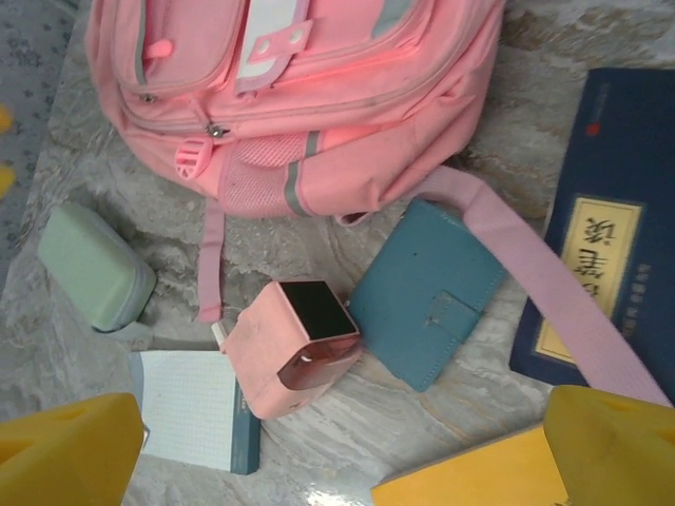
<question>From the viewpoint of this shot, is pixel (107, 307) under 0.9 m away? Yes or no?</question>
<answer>Yes</answer>
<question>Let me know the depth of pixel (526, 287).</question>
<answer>About 0.218 m</answer>
